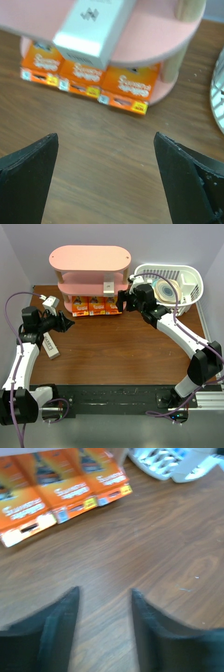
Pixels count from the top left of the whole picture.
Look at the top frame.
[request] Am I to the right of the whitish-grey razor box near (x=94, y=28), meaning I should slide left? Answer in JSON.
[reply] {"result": true}
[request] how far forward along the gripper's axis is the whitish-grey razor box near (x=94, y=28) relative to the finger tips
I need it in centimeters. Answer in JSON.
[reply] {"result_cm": 11.2}
